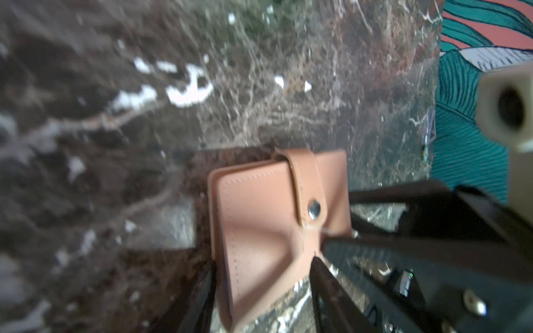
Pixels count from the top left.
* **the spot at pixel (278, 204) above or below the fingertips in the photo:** above
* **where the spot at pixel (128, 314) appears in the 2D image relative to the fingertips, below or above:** below
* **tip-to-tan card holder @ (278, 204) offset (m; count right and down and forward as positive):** 0.008, -0.031, 0.008
